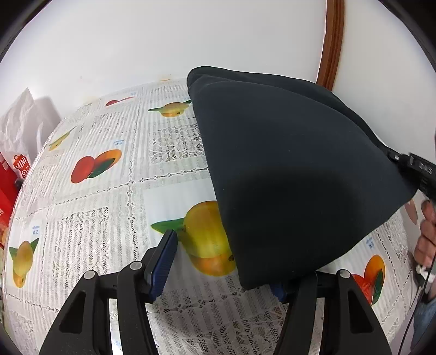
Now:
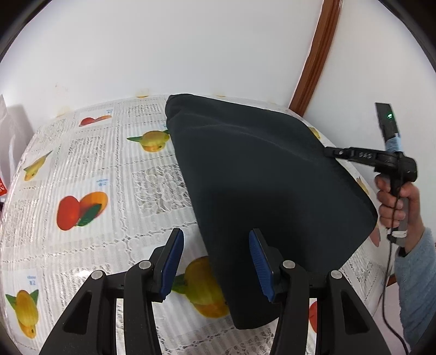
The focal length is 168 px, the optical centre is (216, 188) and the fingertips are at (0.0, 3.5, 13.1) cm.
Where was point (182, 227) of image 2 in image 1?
[191, 172]
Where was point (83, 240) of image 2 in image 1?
[91, 188]
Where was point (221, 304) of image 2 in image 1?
[225, 258]
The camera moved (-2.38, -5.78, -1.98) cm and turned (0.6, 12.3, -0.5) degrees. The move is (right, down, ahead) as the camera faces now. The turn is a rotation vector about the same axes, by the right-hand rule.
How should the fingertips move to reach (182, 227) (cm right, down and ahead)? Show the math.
Match in image 1: (191, 172)
Lens distortion: small
Without the rotation = (191, 172) rotated by (-0.6, -12.3, 0.5) degrees = (152, 173)
Disparity in y = 173 - 227 = -54 px
Pixels from centre = 173 - 188 = -15 px
Depth = (focal length · move down - pixels from centre · move ahead) / disparity = (168 · (-5.78) - (-15) · (-1.98)) / (-54) = (-971.04 - 29.7) / (-54) = -1000.74 / (-54) = 18.5 cm
Right of the camera = (x - centre x) · depth / focal length = (182 - 216) · 18.5 / 168 = -3.7 cm
Down from the camera = (y - centre y) · depth / focal length = (227 - 188) · 18.5 / 168 = 4.3 cm
Offset = (right, down, depth) - fingertips = (-3.7, 4.3, 18.5) - (0.0, 3.5, 13.1) = (-3.7, 0.8, 5.4) cm
Between the fingers? no
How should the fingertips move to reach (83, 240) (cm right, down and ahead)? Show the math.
Match in image 1: (91, 188)
Lens distortion: significant, but it mostly cancels in the depth
Without the rotation = (91, 188) rotated by (-0.6, -12.3, 0.5) degrees = (23, 188)
Disparity in x = 23 - 83 = -60 px
Pixels from centre = 23 - 216 = -193 px
Depth = (focal length · move right - pixels from centre · move ahead) / disparity = (168 · (-2.38) - (-193) · (-1.98)) / (-60) = (-399.84 - 382.14) / (-60) = -781.98 / (-60) = 13.0 cm
Right of the camera ≈ -14.0 cm
Down from the camera ≈ 5.5 cm
Offset = (right, down, depth) - fingertips = (-14.0, 5.5, 13.0) - (0.0, 3.5, 13.1) = (-14.0, 2.0, -0.1) cm
Between the fingers? no
